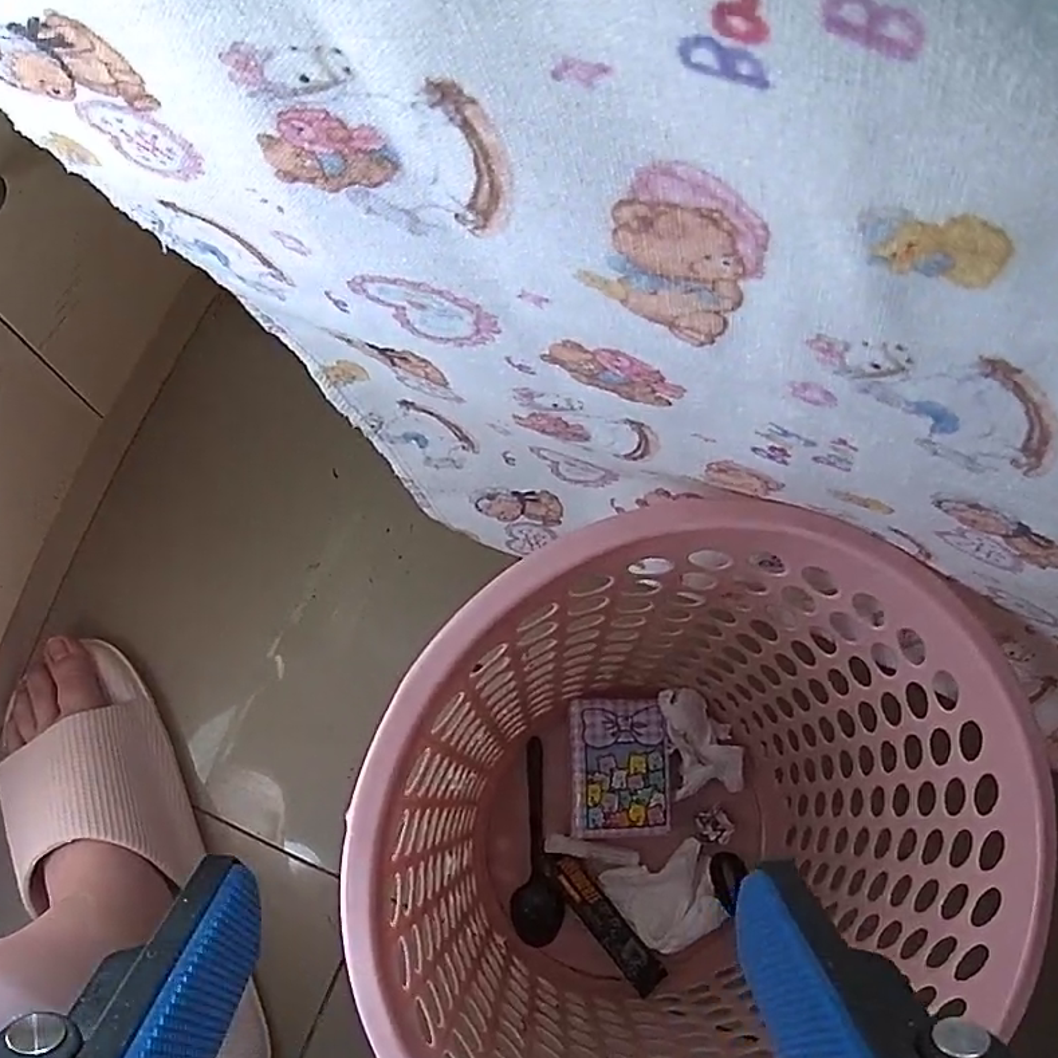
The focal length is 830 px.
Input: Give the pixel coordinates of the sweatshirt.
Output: The camera can't see the sweatshirt from here.
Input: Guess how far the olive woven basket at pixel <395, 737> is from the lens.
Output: I can't spot any olive woven basket.
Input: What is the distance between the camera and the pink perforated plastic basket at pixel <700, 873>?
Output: 430 millimeters
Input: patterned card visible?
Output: yes
